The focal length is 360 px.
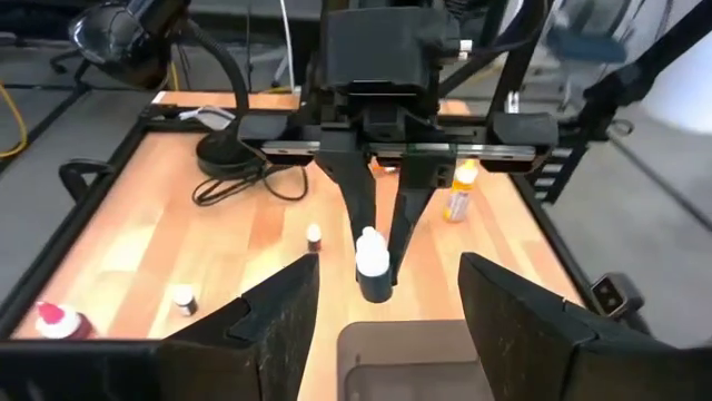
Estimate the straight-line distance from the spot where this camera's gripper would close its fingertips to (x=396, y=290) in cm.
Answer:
39.9

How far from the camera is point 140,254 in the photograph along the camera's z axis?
19.76 inches

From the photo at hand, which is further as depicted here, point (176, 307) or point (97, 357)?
point (176, 307)

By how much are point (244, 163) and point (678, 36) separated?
856mm

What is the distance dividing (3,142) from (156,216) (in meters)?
2.225

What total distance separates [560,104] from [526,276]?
2866 millimetres

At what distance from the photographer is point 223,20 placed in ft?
2.996

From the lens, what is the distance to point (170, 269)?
489 mm

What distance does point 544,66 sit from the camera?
9.607 ft

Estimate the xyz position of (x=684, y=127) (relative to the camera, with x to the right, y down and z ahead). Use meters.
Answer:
(2.426, -0.572, 2.658)

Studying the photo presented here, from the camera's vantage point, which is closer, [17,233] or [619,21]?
[17,233]

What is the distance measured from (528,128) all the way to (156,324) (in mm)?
450

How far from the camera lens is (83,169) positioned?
1.925 ft

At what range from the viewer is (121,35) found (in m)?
0.489

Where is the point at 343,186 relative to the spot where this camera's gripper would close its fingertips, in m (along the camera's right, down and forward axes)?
(-0.020, -0.030, 0.105)

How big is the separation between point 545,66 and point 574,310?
3.419 m

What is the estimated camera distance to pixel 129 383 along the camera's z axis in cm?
3.6

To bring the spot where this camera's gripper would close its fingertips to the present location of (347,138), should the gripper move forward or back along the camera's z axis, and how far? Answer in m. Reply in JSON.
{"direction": "forward", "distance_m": 0.102}

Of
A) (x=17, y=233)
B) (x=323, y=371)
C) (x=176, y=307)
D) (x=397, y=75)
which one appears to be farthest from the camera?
(x=17, y=233)

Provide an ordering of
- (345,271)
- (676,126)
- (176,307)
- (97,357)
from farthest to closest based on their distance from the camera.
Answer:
1. (676,126)
2. (345,271)
3. (176,307)
4. (97,357)

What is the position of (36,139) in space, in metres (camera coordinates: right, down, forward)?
(-1.846, -0.368, 2.036)

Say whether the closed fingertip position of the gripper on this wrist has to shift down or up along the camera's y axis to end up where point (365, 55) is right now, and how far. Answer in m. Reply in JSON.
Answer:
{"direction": "up", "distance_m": 0.086}

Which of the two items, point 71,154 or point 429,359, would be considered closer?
point 429,359

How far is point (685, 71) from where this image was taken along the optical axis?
2.291 meters

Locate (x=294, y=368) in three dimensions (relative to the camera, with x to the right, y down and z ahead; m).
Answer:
(-0.014, 0.035, 0.077)

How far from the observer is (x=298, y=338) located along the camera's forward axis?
0.079m

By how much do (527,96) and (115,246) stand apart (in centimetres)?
316.4
